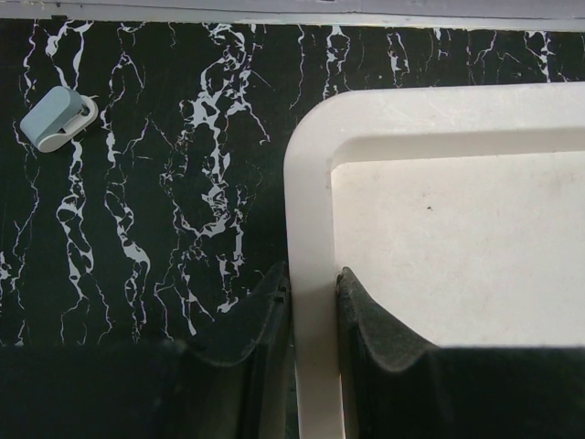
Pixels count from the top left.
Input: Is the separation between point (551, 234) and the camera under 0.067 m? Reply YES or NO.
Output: NO
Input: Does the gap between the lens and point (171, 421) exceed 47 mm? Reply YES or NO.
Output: NO
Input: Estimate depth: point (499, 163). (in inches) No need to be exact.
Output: about 6 in
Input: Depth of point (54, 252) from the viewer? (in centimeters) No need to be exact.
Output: about 40 cm
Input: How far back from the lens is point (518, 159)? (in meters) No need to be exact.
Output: about 0.15 m
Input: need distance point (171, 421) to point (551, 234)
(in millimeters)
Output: about 166 mm
